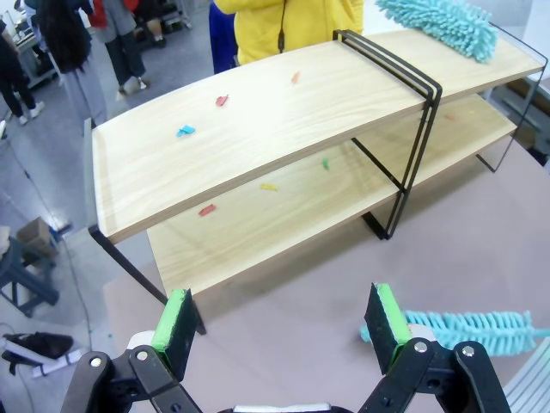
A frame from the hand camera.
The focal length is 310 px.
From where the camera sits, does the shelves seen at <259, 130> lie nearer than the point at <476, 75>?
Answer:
Yes
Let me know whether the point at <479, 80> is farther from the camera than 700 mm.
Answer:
No
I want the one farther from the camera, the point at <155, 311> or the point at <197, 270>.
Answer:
point at <155, 311>
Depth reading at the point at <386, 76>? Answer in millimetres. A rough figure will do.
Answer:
374
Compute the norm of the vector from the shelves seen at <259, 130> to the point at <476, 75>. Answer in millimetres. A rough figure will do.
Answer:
353
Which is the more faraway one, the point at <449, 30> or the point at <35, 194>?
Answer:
point at <35, 194>
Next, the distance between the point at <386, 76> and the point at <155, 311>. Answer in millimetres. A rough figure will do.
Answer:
573
